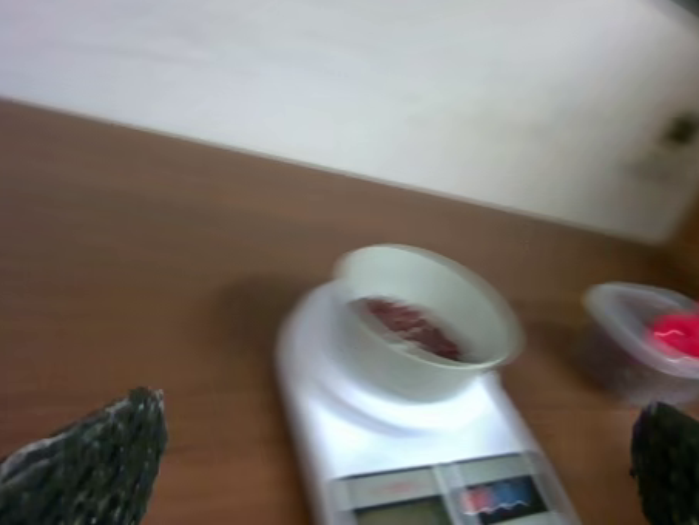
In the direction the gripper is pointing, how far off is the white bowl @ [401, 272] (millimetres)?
261

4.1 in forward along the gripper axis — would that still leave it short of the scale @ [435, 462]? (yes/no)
yes

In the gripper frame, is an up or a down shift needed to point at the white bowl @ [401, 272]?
down

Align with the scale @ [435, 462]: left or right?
right

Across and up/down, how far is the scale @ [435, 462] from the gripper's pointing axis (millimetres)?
16 right / 171 down

